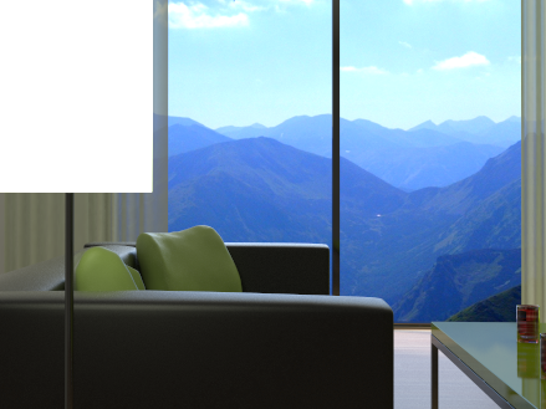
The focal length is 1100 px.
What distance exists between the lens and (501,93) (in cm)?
1277

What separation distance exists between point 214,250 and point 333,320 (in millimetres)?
2209

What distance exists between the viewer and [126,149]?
1840mm

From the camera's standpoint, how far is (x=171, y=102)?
1283 cm

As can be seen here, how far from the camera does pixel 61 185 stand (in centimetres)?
179

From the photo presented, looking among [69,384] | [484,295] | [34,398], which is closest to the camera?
[69,384]

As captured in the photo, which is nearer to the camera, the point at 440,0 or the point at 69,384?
the point at 69,384

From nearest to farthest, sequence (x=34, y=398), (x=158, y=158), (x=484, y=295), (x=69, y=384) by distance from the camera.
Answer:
(x=69, y=384) < (x=34, y=398) < (x=158, y=158) < (x=484, y=295)

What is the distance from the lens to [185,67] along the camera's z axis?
42.2 ft

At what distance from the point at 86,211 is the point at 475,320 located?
722 centimetres

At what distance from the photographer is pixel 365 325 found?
7.16ft

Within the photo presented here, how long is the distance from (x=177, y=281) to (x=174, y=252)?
0.45ft

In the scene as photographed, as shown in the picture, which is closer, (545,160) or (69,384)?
(69,384)

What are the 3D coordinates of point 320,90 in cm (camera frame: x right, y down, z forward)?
(55, -135, 1301)

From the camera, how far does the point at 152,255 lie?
4.18 metres

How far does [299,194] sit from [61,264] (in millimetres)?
9792

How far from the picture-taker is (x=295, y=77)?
1301 cm

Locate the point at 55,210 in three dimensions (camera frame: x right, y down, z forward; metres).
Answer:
(-1.34, 0.04, 6.72)

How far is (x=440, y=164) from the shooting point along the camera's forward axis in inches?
510

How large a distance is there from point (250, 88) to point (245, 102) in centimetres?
17

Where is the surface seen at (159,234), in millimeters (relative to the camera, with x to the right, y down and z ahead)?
(-446, 117, 4319)

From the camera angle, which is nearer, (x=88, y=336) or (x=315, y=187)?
(x=88, y=336)

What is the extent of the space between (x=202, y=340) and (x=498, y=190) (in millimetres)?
10970
